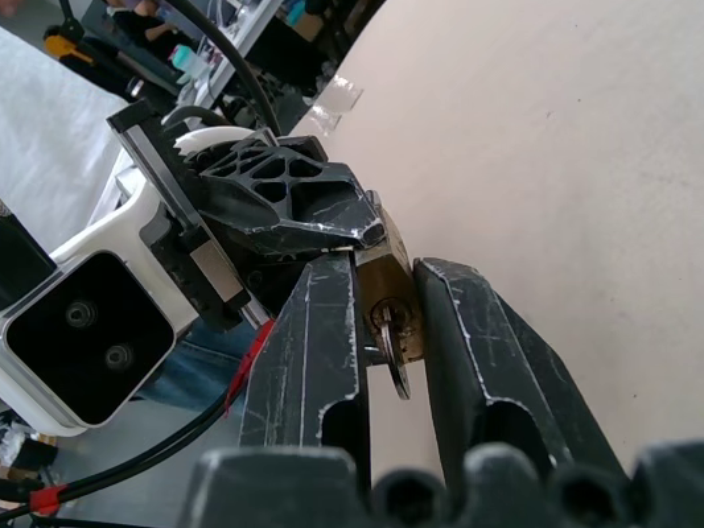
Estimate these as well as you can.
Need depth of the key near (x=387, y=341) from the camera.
Looks like 104mm.

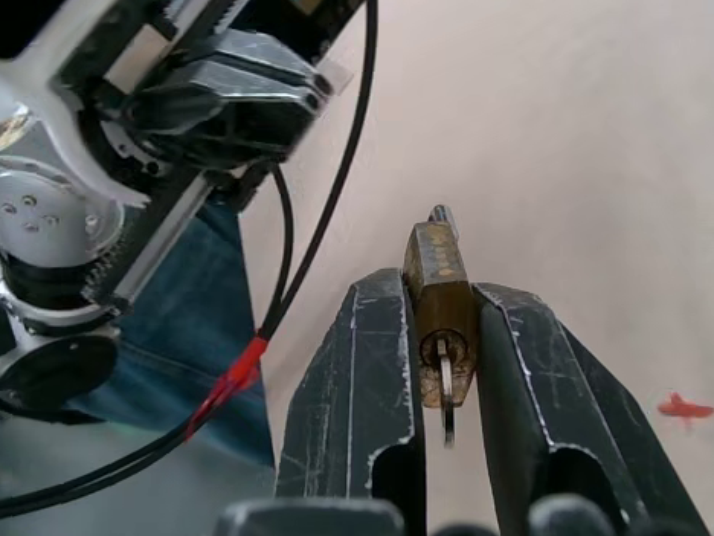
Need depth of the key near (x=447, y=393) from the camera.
Looks like 93mm.

